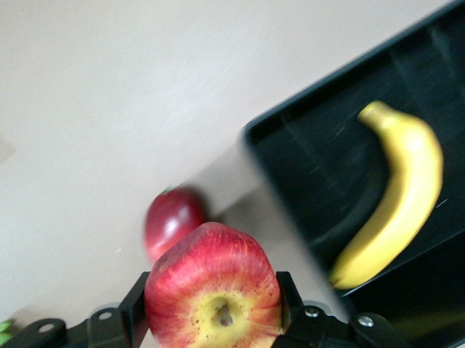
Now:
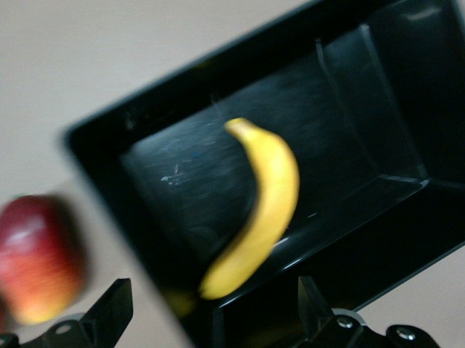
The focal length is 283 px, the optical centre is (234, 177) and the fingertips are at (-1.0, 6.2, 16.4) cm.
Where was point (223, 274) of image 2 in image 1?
[361, 263]
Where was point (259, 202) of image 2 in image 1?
[396, 189]
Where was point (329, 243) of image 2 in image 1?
[461, 230]
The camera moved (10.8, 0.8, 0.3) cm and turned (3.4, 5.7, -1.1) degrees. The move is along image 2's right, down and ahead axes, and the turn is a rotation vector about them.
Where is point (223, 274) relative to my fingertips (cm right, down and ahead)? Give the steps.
Same point in image 1: (361, 263)
Lens distortion: small
Corrected for the turn = (361, 263) rotated by (-3.4, -5.7, 1.1) degrees = (329, 280)
Disparity in x = 329 - 223 = 106 px
Pixels from centre = 329 - 234 = 95 px
Depth = (focal length · move right - pixels from centre · move ahead) / disparity = (283 · 10.8 - 95 · 0.3) / 106 = (3056.4 - 28.5) / 106 = 3027.9 / 106 = 28.6 cm
Right of the camera = (x - centre x) · depth / focal length = (223 - 234) · 28.6 / 283 = -1.1 cm
Down from the camera = (y - centre y) · depth / focal length = (274 - 177) · 28.6 / 283 = 9.8 cm
From the fingertips = (right, down, depth) - fingertips = (-1.1, 9.8, 28.6) - (-1.0, 6.2, 16.4) = (-0.1, 3.6, 12.2) cm
If I closed now, would that point be between the fingertips? no
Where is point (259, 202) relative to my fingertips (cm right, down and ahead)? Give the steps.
Same point in image 1: (396, 189)
Lens distortion: small
Corrected for the turn = (396, 189) rotated by (-3.4, -5.7, 1.1) degrees = (361, 208)
Disparity in x = 361 - 259 = 102 px
Pixels from centre = 361 - 234 = 127 px
Depth = (focal length · move right - pixels from centre · move ahead) / disparity = (283 · 10.8 - 127 · 0.3) / 102 = (3056.4 - 38.1) / 102 = 3018.3 / 102 = 29.6 cm
Right of the camera = (x - centre x) · depth / focal length = (259 - 234) · 29.6 / 283 = 2.6 cm
Down from the camera = (y - centre y) · depth / focal length = (202 - 177) · 29.6 / 283 = 2.6 cm
From the fingertips = (right, down, depth) - fingertips = (2.6, 2.6, 29.6) - (-1.0, 6.2, 16.4) = (3.6, -3.6, 13.2) cm
If I closed now, would that point be between the fingertips? no
